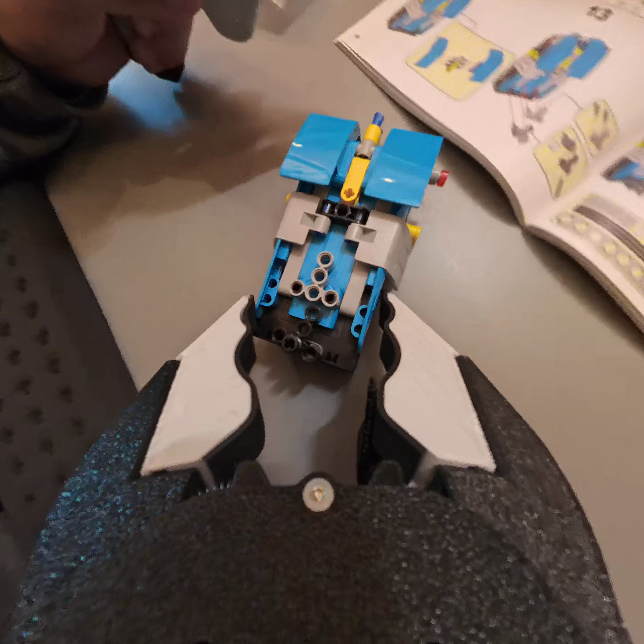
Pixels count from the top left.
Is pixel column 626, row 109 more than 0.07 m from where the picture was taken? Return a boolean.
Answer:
True
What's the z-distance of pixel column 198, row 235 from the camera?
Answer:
Its depth is about 0.190 m.
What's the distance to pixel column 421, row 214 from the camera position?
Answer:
0.167 m from the camera.
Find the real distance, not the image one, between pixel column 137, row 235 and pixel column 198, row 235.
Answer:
Straight line: 0.049 m.
